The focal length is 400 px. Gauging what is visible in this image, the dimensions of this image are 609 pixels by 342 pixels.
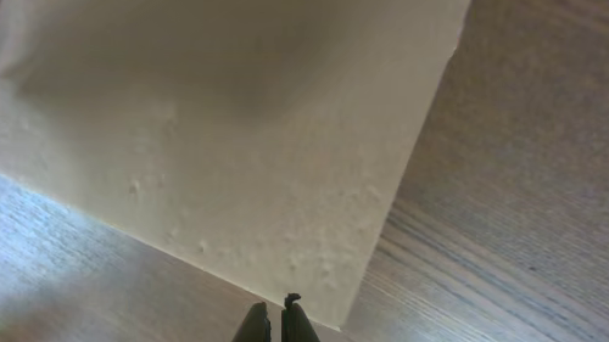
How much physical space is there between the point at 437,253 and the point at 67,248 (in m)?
0.293

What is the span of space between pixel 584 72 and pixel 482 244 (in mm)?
113

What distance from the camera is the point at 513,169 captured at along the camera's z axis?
24.5 centimetres

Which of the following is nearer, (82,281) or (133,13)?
(133,13)

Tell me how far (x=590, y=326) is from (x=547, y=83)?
148mm

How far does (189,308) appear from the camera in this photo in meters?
0.302

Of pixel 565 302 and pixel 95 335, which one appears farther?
pixel 95 335

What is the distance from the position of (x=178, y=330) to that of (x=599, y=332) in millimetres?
285

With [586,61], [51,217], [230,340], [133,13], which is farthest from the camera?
[51,217]

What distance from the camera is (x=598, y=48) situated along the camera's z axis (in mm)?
230

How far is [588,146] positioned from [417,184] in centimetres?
9.6

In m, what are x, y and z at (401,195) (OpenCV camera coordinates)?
(0.062, 0.016, 0.260)

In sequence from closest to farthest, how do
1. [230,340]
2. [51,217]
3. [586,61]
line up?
[586,61]
[230,340]
[51,217]

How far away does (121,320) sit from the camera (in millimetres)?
317

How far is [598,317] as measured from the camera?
24.5cm

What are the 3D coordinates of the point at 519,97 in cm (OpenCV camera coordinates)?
(12.6, -4.3, 24.1)

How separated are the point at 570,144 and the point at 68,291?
1.268ft

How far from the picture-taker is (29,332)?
0.340 meters

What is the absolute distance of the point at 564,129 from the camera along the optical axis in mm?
238

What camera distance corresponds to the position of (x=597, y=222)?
0.786ft

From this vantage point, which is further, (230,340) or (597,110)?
(230,340)

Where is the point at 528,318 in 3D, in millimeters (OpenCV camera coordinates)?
(139, 92, 253)

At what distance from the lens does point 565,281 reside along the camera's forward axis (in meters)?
0.246
